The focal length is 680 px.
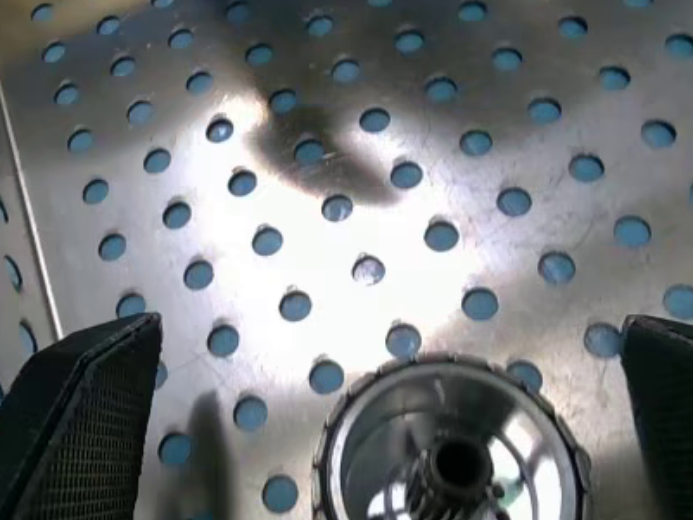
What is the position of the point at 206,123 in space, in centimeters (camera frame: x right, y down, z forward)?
(-2.9, -2.8, 14.1)

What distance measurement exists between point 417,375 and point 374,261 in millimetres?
35

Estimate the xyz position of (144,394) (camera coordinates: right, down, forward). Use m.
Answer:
(-0.027, 0.018, 0.089)

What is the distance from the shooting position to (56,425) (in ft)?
0.212

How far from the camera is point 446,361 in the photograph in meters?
0.094

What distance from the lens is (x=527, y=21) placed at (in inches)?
5.50

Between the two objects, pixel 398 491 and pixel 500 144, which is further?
pixel 500 144

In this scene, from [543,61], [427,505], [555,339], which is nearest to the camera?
[427,505]

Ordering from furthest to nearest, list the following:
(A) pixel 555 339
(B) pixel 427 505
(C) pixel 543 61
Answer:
(C) pixel 543 61 > (A) pixel 555 339 > (B) pixel 427 505

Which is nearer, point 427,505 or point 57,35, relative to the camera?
point 427,505

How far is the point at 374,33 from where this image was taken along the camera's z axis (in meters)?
0.145

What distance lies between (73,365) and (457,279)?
6.8 cm

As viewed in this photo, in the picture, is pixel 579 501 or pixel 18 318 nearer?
pixel 579 501

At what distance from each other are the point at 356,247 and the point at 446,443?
0.157ft

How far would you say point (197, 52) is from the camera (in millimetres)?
149

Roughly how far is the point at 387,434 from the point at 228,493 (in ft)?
0.110

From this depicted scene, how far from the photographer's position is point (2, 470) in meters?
0.059

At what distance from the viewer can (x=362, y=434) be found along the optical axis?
3.58 inches

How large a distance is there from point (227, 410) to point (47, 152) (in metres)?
0.071

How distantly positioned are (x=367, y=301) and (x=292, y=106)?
4.6 centimetres

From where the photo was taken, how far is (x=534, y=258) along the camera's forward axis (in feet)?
0.391

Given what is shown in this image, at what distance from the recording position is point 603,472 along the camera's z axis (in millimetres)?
102

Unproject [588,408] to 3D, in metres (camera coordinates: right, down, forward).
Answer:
(0.038, 0.023, 0.107)
